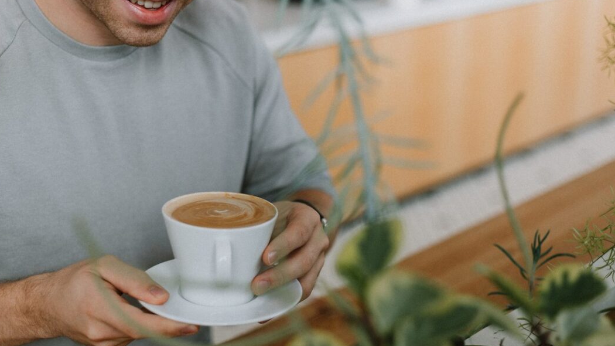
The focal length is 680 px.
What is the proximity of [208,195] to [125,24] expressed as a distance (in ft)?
1.08

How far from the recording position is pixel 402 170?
296 centimetres

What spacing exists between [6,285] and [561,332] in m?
0.74

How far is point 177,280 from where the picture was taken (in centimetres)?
71

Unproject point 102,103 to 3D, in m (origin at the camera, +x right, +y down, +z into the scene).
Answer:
(-0.32, -0.11, 1.04)

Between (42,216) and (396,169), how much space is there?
7.03 ft

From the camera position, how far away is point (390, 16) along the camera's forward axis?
9.35ft

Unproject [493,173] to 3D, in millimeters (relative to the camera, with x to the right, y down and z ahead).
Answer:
(936, 2, 3420)

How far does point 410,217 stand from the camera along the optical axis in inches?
117

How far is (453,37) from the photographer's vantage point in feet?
10.2

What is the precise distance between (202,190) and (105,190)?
0.59 ft

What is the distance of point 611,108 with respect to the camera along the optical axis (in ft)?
3.40

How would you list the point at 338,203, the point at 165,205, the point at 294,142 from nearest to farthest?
the point at 338,203 → the point at 165,205 → the point at 294,142

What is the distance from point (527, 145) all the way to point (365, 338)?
3434 mm

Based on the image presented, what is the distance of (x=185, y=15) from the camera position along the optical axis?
119cm

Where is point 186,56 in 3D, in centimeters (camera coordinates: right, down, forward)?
(-21, -20, 116)

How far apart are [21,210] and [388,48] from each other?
2.10 metres

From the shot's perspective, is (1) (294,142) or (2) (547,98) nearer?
(1) (294,142)

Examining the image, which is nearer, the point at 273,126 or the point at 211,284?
the point at 211,284

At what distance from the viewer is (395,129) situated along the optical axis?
2992 millimetres

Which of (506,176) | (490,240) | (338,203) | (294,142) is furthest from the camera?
(506,176)

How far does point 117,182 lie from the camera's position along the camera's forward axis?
1.05 meters

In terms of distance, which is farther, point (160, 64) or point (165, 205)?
point (160, 64)
